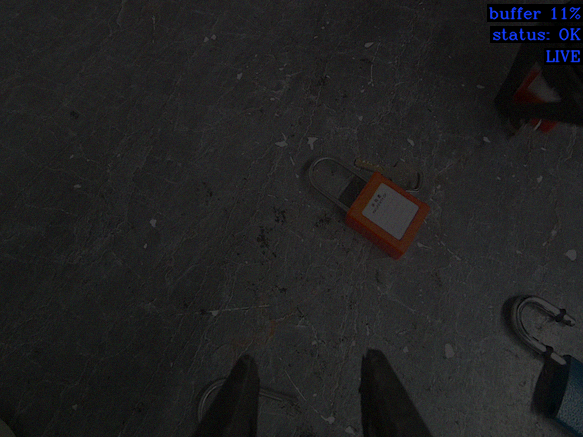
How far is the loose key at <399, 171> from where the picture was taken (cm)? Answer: 26.3 cm.
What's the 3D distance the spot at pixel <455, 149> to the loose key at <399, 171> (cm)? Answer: 5.1 cm.
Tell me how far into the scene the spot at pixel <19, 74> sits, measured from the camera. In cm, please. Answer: 31.2 cm.
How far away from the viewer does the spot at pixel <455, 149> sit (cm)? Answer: 26.8 cm.
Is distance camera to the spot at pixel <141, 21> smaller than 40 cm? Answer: Yes.
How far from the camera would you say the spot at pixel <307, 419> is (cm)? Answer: 21.9 cm.
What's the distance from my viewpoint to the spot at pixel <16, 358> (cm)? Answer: 23.9 cm.
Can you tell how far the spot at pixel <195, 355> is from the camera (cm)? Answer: 23.3 cm.
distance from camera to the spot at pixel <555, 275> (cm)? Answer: 23.4 cm.
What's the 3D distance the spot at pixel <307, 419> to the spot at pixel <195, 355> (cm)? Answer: 7.8 cm.
